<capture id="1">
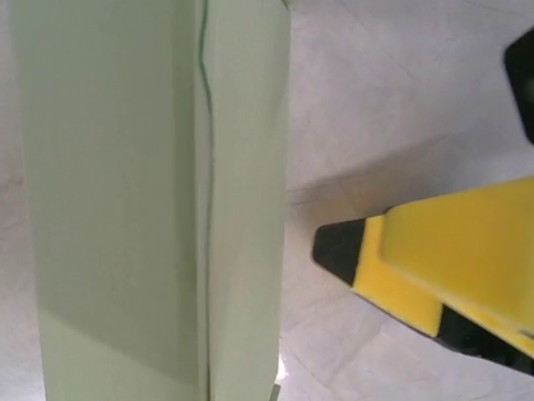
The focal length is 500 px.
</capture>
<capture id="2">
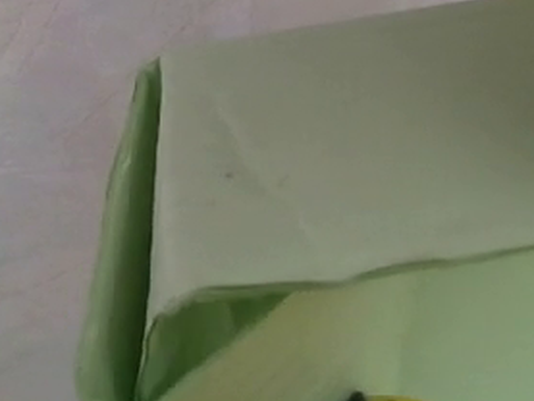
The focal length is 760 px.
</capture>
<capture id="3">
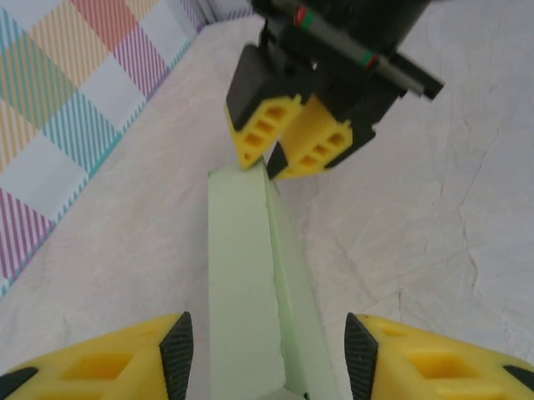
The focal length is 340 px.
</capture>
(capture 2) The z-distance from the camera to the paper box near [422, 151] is 7.4 cm.
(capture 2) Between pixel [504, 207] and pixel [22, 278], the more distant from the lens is pixel [22, 278].
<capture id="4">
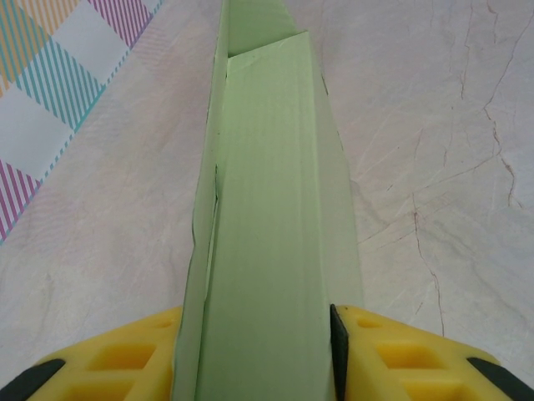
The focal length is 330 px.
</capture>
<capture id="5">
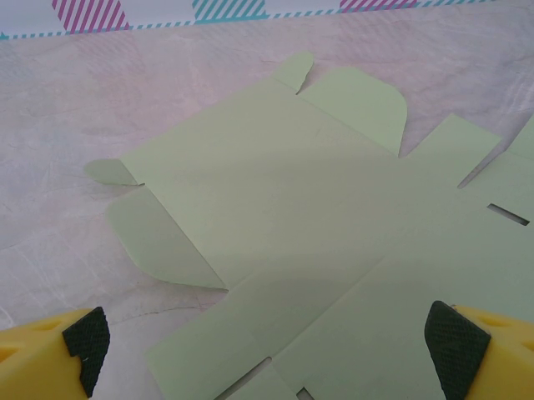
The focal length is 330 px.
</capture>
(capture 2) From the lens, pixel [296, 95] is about 8.1 cm away.
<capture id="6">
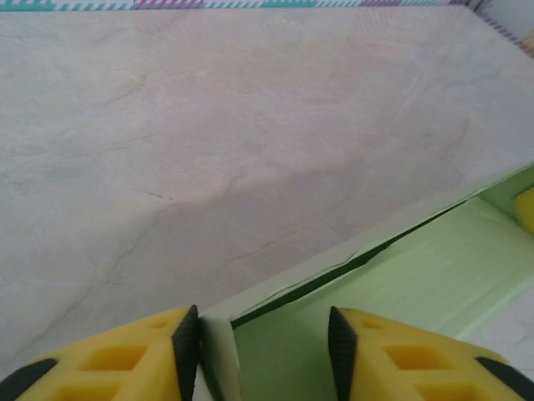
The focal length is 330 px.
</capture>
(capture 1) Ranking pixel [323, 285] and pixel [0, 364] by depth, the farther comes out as pixel [323, 285].
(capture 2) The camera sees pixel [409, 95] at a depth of 7.9 cm.
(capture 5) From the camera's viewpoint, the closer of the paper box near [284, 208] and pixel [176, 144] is the paper box near [284, 208].
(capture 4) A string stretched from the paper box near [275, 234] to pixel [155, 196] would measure 22.5 cm.
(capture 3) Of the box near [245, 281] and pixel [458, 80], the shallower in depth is the box near [245, 281].
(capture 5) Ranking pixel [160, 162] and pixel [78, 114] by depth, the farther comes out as pixel [78, 114].
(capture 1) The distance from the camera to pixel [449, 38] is 24.1 cm.
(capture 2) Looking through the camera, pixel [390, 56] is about 8.4 cm away.
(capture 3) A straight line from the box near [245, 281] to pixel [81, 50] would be 49.6 cm long.
